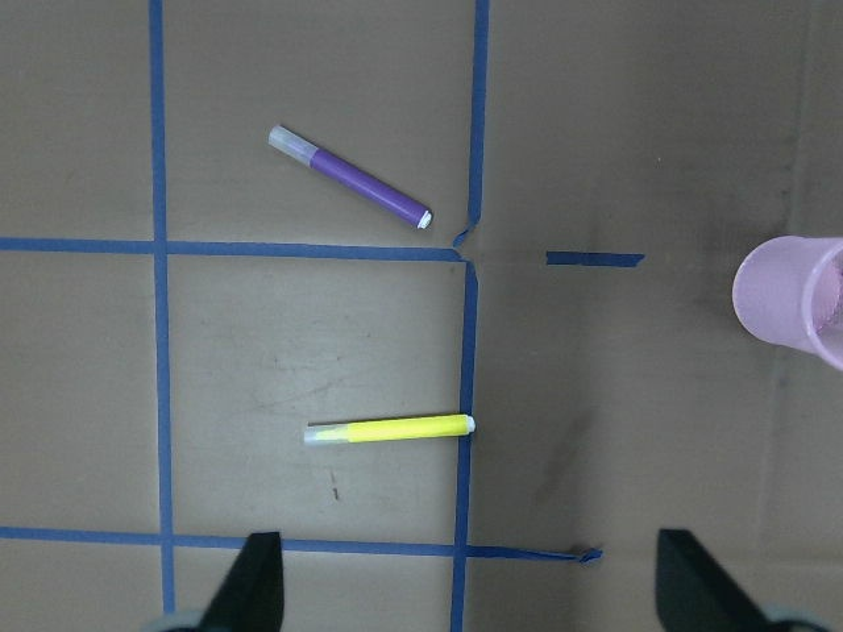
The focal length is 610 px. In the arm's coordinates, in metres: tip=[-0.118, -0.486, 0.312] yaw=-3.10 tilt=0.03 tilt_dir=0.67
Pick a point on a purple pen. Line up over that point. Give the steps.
Purple pen: at (285, 141)
Going straight down, the gripper lands at: (449, 343)
Offset right in the picture ≈ -0.122 m
Offset up in the picture ≈ 0.154 m
Picture right, in the arm's axes = (cos(yaw), sin(yaw)) = (cos(-3.10), sin(-3.10)) = (-0.999, -0.042)
Picture up, in the arm's axes = (-sin(yaw), cos(yaw)) = (0.042, -0.999)
Move = offset right * picture right + offset up * picture up = -0.122 * (-0.999, -0.042) + 0.154 * (0.042, -0.999) = (0.128, -0.149) m
Target = tip + move = (-0.118, -0.486) + (0.128, -0.149) = (0.010, -0.635) m
Length of the move = sqrt(0.128^2 + (-0.149)^2) = 0.196 m
Lined up already (within 0.02 m)? 0.196 >= 0.02, so no
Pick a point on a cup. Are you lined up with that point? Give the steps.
Cup: at (788, 282)
Going straight down, the gripper lands at: (449, 343)
Offset right in the picture ≈ 0.214 m
Offset up in the picture ≈ 0.050 m
Picture right, in the arm's axes = (cos(yaw), sin(yaw)) = (cos(-3.10), sin(-3.10)) = (-0.999, -0.042)
Picture up, in the arm's axes = (-sin(yaw), cos(yaw)) = (0.042, -0.999)
Move = offset right * picture right + offset up * picture up = 0.214 * (-0.999, -0.042) + 0.050 * (0.042, -0.999) = (-0.212, -0.059) m
Target = tip + move = (-0.118, -0.486) + (-0.212, -0.059) = (-0.330, -0.545) m
Length of the move = sqrt((-0.212)^2 + (-0.059)^2) = 0.220 m
Lined up (within 0.02 m)? 0.220 >= 0.02, so no
